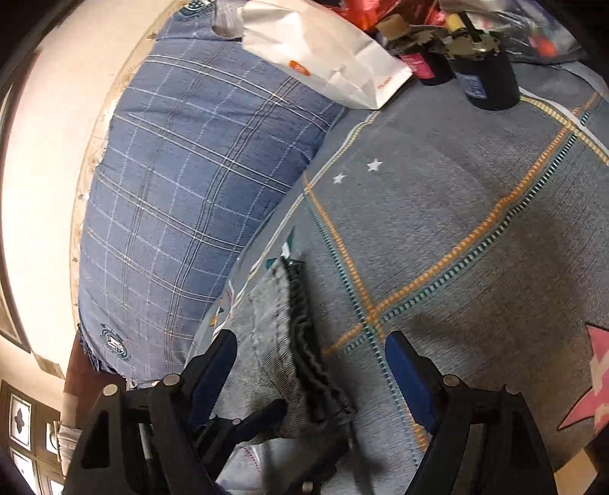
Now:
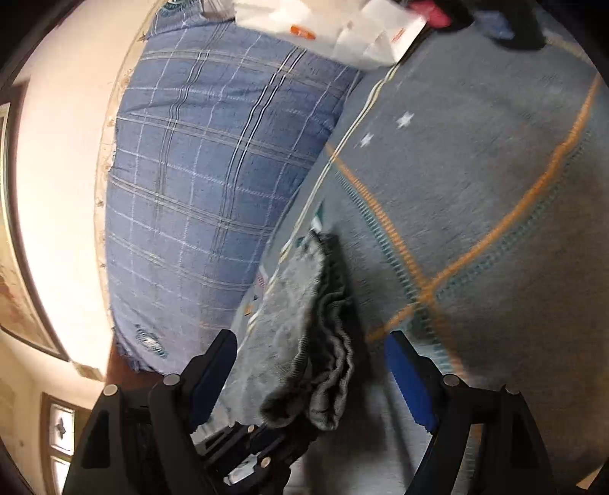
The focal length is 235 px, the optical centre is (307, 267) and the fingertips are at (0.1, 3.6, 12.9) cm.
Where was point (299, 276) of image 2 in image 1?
[266, 295]
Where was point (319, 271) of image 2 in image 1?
[285, 294]
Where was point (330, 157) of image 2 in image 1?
[305, 187]
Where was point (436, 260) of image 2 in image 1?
[383, 288]
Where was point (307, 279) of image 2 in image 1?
[274, 300]
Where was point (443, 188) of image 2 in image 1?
[398, 229]
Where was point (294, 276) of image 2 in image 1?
[261, 295]
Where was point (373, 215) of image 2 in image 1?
[335, 246]
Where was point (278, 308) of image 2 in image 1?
[245, 322]
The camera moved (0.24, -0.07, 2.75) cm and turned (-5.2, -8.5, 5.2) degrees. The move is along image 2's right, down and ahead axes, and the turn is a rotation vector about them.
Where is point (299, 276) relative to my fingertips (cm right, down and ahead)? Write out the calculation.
Match in image 1: (266, 295)
Lens distortion: small
Corrected for the turn = (266, 295) rotated by (5.2, 8.5, -5.2) degrees = (303, 275)
Parallax in x = 303 - 299 = 4 px, too small to triangulate
Depth ≈ 19.9 cm
Right of the camera = (x - centre x) × depth / focal length = (299 - 307) × 19.9 / 235 = -0.7 cm
Down from the camera = (y - centre y) × depth / focal length = (276 - 267) × 19.9 / 235 = 0.8 cm
Offset = (right, down, depth) - fingertips = (-0.7, 0.8, 19.9) - (0.1, 3.6, 12.9) = (-0.8, -2.8, 7.0) cm
Between the fingers? no
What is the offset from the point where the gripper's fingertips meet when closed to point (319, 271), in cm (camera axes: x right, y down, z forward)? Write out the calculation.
Match in image 1: (285, 294)
Lens distortion: small
Corrected for the turn = (285, 294) rotated by (5.2, 8.5, -5.2) degrees = (321, 273)
Parallax in x = 321 - 319 = 2 px, too small to triangulate
Depth ≈ 17.2 cm
Right of the camera = (x - centre x) × depth / focal length = (319 - 307) × 17.2 / 235 = 0.9 cm
Down from the camera = (y - centre y) × depth / focal length = (271 - 267) × 17.2 / 235 = 0.3 cm
Offset = (right, down, depth) - fingertips = (0.9, 0.3, 17.2) - (0.1, 3.6, 12.9) = (0.8, -3.3, 4.3) cm
Between the fingers? no
